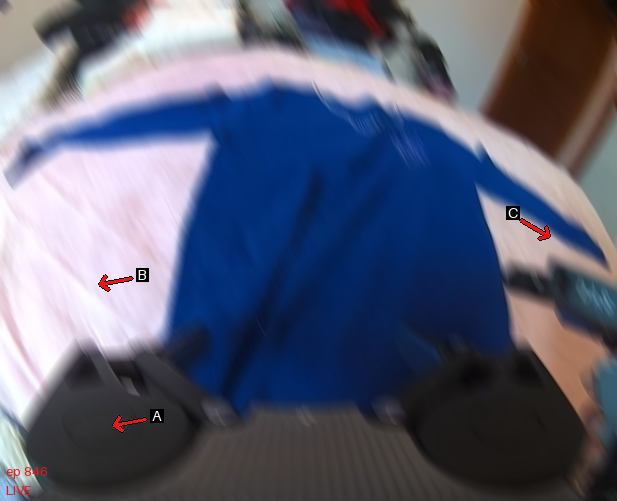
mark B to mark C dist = 25.9in
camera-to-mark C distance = 15.0in
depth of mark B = 8.7in
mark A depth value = 1.8in
